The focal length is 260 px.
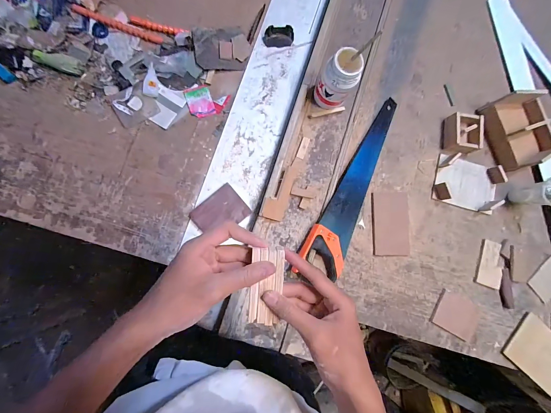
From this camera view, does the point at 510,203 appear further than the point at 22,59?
Yes

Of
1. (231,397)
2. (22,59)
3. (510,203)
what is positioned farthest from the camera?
(510,203)

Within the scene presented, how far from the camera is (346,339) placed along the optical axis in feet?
0.865

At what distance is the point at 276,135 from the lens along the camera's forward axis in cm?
63.2

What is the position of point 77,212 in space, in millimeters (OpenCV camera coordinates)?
(-433, 13, 561)

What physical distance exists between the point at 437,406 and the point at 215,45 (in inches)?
60.73

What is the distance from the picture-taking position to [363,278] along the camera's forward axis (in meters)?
0.625

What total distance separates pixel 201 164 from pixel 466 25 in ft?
2.802

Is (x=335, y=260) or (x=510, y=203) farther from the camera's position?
(x=510, y=203)

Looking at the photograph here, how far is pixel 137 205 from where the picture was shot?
1.925 feet

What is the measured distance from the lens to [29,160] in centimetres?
55.8

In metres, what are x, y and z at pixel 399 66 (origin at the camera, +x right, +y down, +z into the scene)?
(0.333, -0.375, 0.688)

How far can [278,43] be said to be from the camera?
0.649 metres

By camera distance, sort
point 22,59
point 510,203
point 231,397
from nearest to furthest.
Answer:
point 231,397, point 22,59, point 510,203

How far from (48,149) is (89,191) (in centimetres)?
12.9

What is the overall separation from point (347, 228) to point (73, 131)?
2.191 ft

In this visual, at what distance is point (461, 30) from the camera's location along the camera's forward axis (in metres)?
0.741

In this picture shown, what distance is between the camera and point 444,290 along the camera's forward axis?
63.7 cm

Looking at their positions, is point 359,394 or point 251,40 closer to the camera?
point 359,394

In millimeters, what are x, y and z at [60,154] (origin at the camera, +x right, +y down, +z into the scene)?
(-482, -116, 576)

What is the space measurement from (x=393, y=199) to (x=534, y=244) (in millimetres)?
406

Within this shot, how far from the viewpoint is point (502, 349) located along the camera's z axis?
0.638m

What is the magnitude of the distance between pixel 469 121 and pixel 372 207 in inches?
13.95
